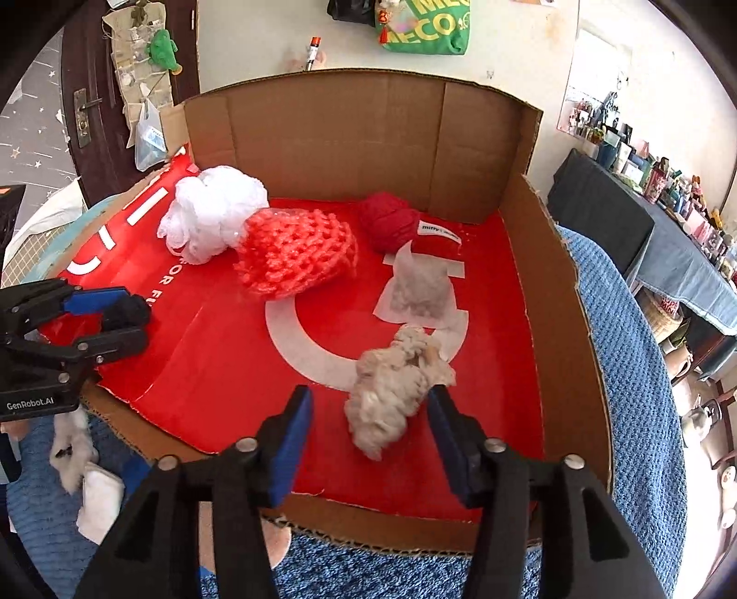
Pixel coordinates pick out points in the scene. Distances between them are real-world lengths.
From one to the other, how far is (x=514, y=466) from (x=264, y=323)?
0.508 ft

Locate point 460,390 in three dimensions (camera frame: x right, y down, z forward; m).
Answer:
(0.050, 0.039, 0.146)

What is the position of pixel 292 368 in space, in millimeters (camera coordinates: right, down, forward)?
(-43, 27, 152)

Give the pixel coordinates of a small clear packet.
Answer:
(420, 292)

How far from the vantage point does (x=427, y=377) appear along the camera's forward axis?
0.13 m

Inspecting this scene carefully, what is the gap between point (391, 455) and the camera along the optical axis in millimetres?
122

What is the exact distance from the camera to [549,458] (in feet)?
0.30

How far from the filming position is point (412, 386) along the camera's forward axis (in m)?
0.12

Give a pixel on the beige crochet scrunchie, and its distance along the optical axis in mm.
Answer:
(392,391), 119 mm

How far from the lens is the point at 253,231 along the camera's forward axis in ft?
0.47

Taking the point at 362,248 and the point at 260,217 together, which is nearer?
the point at 260,217

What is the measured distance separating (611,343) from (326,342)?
23.1cm

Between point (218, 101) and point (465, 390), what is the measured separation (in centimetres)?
34.1

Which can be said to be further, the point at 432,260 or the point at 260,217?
the point at 432,260

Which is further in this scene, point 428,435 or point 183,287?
point 183,287

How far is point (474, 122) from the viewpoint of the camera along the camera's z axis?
18.1cm

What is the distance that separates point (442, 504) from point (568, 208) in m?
1.21

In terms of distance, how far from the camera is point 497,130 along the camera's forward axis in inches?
7.07

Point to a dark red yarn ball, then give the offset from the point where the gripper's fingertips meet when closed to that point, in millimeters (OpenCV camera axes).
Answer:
[389,226], offset (14, -107, 76)

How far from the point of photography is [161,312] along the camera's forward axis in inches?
6.72
